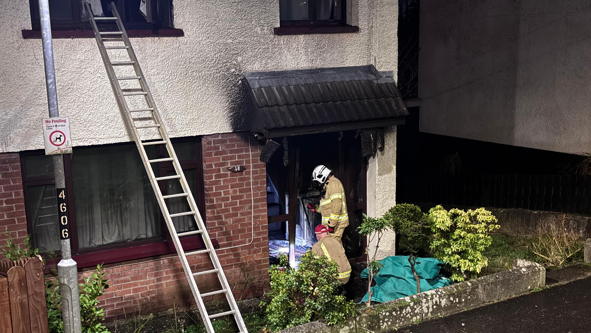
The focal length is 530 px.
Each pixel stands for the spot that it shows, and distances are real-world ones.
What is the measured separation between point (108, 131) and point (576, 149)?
798 cm

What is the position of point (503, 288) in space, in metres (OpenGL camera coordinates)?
(2.58, -1.51, -6.54)

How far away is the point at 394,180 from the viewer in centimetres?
827

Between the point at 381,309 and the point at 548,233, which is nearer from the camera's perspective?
the point at 381,309

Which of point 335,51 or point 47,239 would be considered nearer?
point 47,239

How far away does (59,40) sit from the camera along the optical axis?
6.09 m

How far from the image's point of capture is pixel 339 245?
7133 millimetres

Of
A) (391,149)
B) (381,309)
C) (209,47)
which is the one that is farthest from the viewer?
(391,149)

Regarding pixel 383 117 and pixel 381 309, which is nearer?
pixel 381 309

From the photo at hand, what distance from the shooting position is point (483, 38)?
1141 centimetres

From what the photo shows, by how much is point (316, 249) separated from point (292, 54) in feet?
8.87

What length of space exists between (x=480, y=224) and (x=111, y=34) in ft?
16.5

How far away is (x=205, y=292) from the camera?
23.7 ft

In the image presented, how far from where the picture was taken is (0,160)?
5926 mm

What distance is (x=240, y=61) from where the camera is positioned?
277 inches

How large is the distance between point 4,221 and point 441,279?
5.58 meters

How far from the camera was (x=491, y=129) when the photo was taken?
37.2 feet

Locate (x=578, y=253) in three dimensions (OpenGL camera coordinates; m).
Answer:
(4.34, -1.33, -8.09)

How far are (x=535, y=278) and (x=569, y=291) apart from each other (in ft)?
1.49

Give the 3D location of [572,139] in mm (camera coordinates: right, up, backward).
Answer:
(5027, 486, -9570)

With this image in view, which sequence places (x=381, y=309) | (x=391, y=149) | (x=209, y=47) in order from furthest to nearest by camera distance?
(x=391, y=149), (x=209, y=47), (x=381, y=309)

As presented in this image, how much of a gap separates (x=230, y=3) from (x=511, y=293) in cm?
515

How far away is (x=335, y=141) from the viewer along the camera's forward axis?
8320mm
